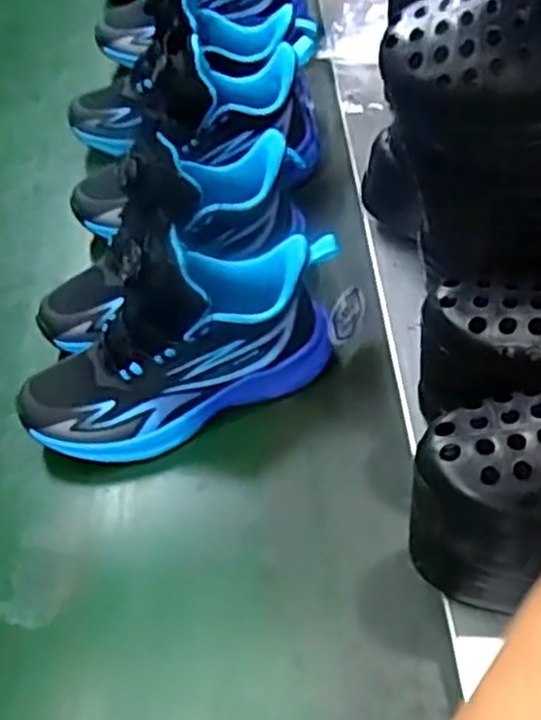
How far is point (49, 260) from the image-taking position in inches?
30.11

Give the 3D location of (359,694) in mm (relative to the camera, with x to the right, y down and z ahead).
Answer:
(55, 211, 455)

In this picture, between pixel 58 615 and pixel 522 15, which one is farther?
pixel 58 615

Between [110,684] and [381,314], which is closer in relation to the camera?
[110,684]

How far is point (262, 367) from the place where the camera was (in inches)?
23.16

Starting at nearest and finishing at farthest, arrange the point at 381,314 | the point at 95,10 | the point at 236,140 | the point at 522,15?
the point at 522,15, the point at 381,314, the point at 236,140, the point at 95,10

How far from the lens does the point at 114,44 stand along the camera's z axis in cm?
94.4

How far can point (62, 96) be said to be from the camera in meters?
0.96

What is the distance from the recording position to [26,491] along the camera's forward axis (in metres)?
0.59

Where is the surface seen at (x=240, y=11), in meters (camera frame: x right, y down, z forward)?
(-0.028, -0.386, 0.935)

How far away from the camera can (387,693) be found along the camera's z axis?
17.74 inches

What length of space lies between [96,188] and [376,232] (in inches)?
10.19

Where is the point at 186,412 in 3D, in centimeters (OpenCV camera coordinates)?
(-6.2, 4.1, 58.2)

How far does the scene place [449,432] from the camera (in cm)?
41.1

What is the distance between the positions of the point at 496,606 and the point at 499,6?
340mm

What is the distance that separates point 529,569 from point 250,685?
0.633ft

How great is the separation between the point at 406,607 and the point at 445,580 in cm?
4.8

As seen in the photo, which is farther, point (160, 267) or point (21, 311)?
point (21, 311)

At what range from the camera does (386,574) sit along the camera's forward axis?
0.50 metres

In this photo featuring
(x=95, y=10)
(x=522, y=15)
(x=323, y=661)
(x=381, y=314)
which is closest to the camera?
(x=522, y=15)

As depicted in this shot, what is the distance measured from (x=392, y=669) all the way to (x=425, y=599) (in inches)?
2.09

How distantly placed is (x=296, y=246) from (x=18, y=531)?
28.9 centimetres

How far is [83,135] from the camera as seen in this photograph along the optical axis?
85.3 cm
